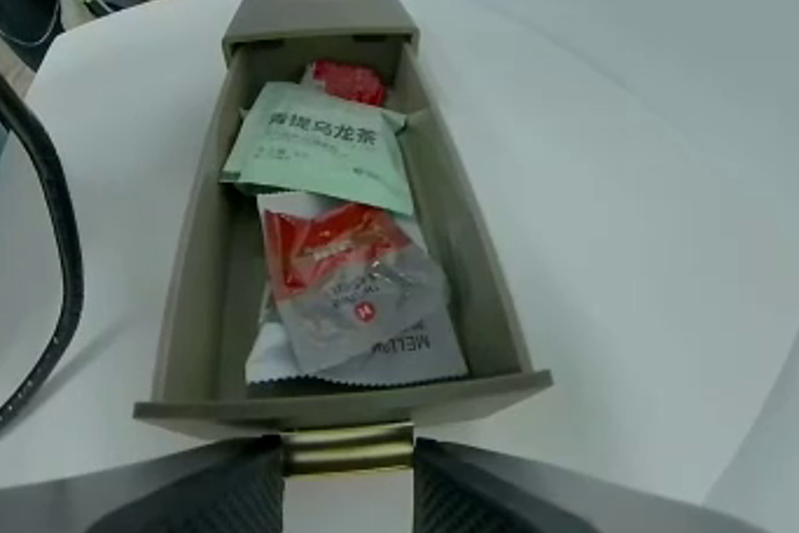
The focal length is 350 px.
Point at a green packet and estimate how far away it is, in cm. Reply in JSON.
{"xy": [318, 148], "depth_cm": 16.5}
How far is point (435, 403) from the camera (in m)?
0.10
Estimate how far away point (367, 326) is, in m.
0.13
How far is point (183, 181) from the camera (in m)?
0.21
